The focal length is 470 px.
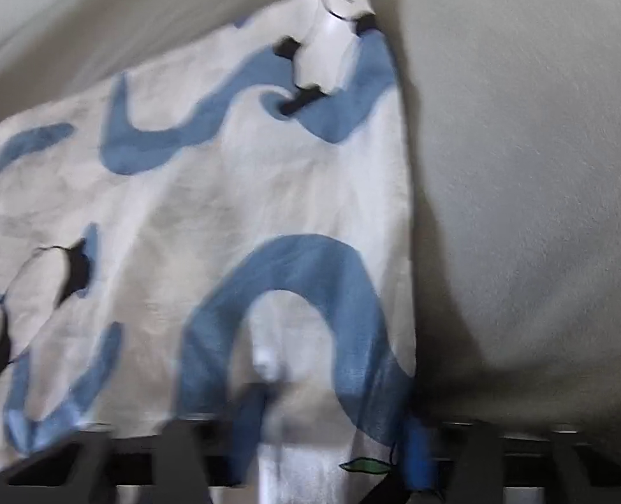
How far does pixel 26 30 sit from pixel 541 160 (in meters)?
0.667

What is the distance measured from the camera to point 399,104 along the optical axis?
15.7 centimetres

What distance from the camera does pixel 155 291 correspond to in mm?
151

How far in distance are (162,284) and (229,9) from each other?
0.228 m

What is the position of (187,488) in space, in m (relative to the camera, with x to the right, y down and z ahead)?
(-0.020, 0.036, 0.066)

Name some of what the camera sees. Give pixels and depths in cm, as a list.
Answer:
- cloth [173, 247]: 15.8 cm
- grey cushion [611, 175]: 11.1 cm

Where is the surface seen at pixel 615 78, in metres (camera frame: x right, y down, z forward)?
(0.091, -0.055, 0.115)

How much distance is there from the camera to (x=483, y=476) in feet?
0.219

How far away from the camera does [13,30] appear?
0.569 metres

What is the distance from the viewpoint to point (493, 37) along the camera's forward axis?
149 millimetres

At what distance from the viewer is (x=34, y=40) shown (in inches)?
18.46

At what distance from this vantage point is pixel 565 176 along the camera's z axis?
120 mm

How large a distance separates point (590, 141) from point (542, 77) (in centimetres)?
2.9

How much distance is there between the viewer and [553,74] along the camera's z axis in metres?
0.130
